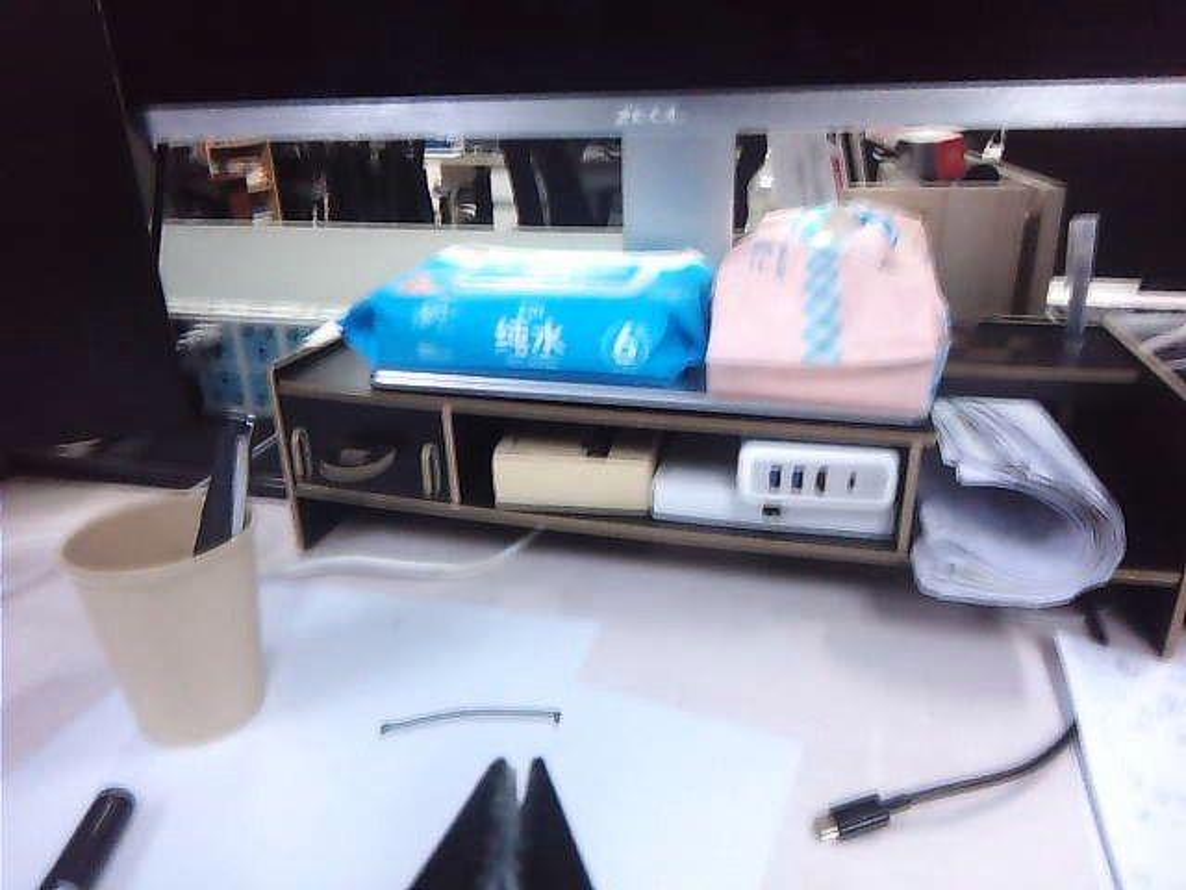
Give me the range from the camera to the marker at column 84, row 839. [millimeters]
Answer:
About 304 millimeters.
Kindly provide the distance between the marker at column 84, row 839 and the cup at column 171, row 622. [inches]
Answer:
About 3.2 inches.
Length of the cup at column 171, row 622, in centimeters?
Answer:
About 11.0 centimeters.
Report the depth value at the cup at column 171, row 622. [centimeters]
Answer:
About 33.6 centimeters.
